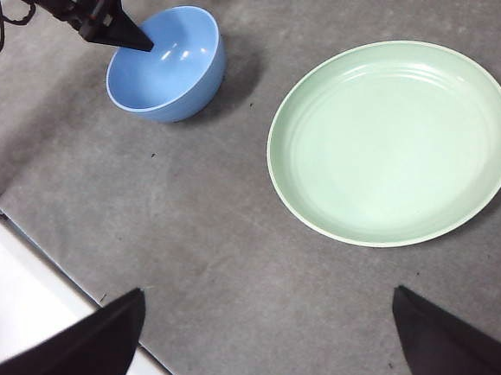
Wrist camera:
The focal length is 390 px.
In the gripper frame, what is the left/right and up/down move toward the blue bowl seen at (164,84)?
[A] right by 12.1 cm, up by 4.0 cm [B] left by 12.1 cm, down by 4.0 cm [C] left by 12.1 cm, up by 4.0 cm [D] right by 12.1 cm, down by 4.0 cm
[C] left by 12.1 cm, up by 4.0 cm
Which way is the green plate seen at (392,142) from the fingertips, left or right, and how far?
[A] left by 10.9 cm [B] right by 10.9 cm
[B] right by 10.9 cm
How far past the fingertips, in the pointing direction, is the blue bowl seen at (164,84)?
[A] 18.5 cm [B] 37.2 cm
[B] 37.2 cm
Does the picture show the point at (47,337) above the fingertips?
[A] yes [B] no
[B] no
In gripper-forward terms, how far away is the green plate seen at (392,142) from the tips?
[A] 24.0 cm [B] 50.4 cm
[A] 24.0 cm
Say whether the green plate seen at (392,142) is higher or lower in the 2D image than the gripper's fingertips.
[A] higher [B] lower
[A] higher
